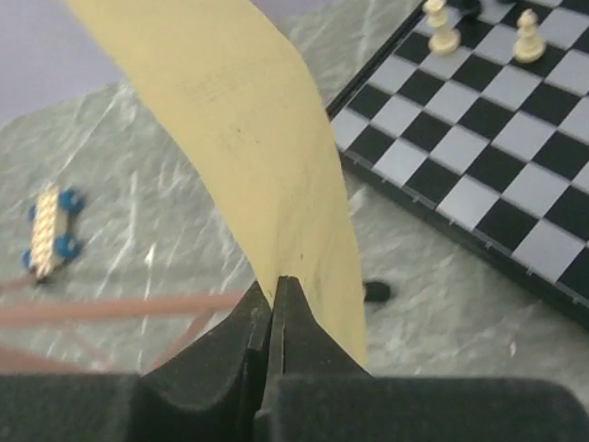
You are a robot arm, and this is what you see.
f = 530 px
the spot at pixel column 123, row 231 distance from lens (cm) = 60
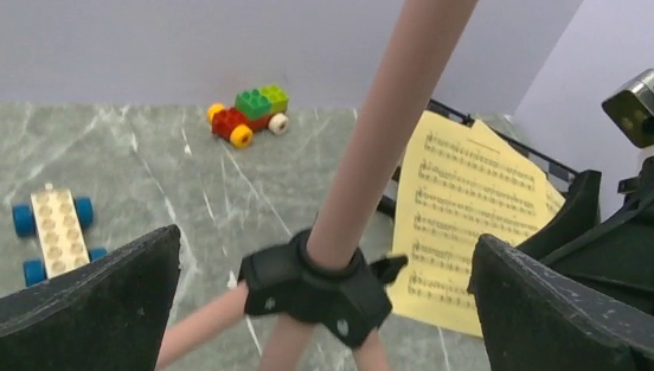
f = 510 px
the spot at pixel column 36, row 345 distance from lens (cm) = 8
